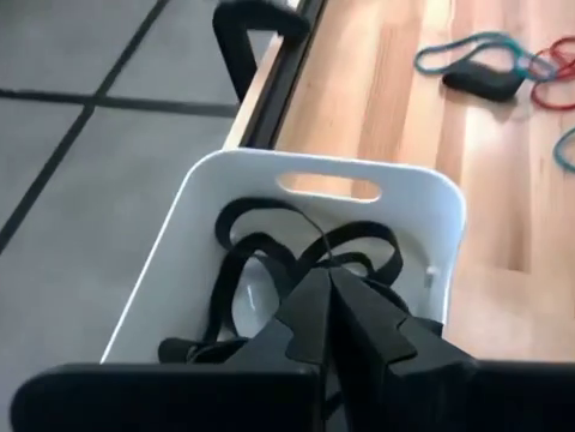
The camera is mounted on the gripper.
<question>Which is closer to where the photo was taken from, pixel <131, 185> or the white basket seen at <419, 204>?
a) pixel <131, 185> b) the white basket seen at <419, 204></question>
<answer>b</answer>
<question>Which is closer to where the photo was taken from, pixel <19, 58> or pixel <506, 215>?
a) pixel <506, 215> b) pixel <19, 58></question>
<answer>a</answer>
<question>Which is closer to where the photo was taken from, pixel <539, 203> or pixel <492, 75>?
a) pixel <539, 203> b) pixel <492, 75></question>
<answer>a</answer>
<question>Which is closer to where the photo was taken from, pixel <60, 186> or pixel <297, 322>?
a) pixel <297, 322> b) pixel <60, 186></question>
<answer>a</answer>
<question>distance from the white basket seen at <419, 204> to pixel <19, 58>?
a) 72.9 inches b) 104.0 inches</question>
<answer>b</answer>
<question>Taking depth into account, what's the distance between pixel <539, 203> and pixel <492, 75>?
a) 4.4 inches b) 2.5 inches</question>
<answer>a</answer>
